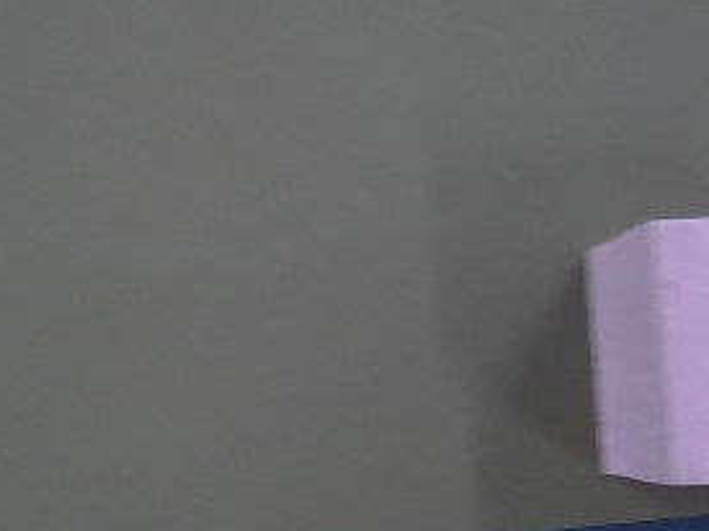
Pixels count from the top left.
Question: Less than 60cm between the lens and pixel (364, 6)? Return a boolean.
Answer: True

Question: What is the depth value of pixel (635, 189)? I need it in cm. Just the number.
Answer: 33.5

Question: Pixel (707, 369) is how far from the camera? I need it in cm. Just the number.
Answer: 27.0

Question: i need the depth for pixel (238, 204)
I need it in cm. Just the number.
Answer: 32.7

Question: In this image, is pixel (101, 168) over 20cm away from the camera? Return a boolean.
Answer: True

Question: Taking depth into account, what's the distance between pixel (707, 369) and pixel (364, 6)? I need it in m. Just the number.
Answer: 0.138

